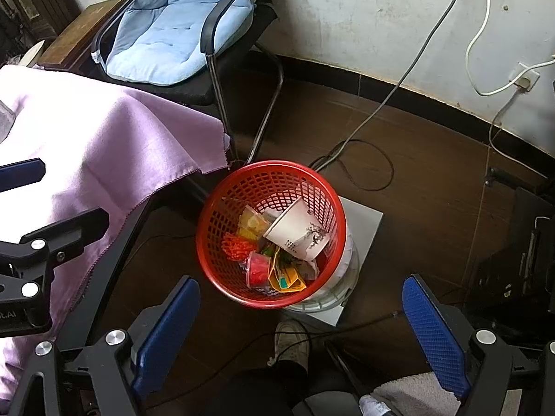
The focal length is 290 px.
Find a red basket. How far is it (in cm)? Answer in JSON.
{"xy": [269, 184], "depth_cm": 45.6}
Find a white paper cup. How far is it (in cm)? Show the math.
Pixel: (297, 230)
Edge pixels: (280, 215), (321, 250)
Span in pixels = √((321 - 280)² + (250 - 215)²) = 54 px
Real span ≈ 8.4 cm
Depth = focal length · real span / span in pixels = 290 · 8.4 / 54 = 45.1 cm
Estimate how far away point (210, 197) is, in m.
0.405
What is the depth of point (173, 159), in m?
0.270
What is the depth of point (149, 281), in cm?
95.7
